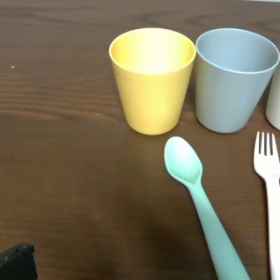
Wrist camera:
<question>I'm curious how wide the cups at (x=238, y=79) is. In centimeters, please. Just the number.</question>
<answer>6.6</answer>
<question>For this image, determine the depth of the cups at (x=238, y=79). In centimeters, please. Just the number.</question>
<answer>24.1</answer>
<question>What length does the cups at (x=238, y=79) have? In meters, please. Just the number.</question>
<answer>0.100</answer>
